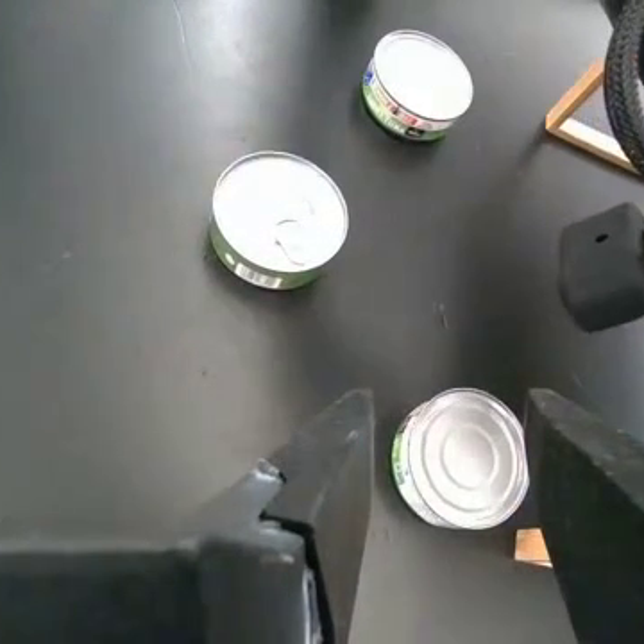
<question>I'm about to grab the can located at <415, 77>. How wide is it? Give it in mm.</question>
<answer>Close to 82 millimetres.</answer>
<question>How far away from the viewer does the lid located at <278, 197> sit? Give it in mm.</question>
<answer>The lid located at <278, 197> sits about 366 millimetres away.</answer>
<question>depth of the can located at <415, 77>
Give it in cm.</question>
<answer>I'd say 45.5 centimetres.</answer>
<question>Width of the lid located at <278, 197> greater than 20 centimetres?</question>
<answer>No</answer>
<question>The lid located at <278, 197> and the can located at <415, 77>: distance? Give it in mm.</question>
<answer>approx 170 millimetres</answer>
